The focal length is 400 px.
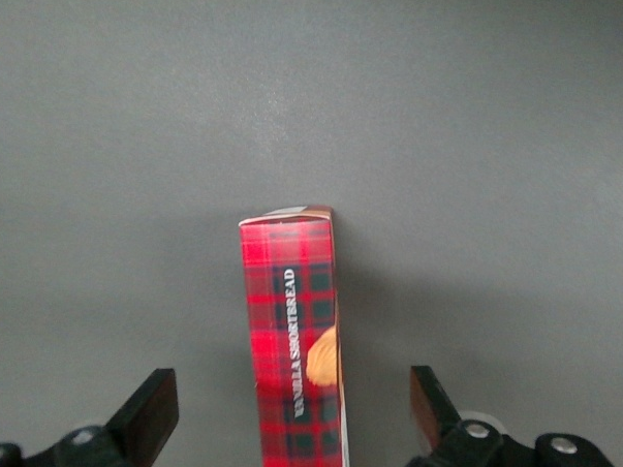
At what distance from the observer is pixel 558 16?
0.258 metres

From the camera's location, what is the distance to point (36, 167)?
0.915 feet

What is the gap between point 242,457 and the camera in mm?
294

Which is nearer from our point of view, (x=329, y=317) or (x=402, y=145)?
(x=329, y=317)

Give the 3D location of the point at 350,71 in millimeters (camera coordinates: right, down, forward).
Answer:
(26, -107, 266)

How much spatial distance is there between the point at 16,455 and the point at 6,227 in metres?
0.239

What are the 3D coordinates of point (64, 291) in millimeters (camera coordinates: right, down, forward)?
(-176, 42, 287)

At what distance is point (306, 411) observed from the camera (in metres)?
0.187

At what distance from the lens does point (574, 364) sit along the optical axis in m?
0.278

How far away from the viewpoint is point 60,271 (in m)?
0.285

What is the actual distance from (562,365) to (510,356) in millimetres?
38

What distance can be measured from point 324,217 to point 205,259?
0.425 ft

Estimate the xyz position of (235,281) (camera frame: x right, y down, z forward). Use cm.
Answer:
(-5.3, 3.4, 28.2)

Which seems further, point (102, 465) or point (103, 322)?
point (103, 322)

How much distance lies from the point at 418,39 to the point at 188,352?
0.876 ft

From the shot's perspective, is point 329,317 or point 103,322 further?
point 103,322

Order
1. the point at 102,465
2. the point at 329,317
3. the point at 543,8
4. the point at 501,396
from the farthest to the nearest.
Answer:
the point at 501,396 > the point at 543,8 > the point at 329,317 > the point at 102,465

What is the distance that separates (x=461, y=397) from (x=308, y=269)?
180 millimetres

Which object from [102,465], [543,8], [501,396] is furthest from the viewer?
[501,396]

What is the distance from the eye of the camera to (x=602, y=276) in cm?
27.2

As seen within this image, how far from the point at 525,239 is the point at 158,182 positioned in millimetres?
255

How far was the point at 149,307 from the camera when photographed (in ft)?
0.938

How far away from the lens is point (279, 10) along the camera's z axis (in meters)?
0.264
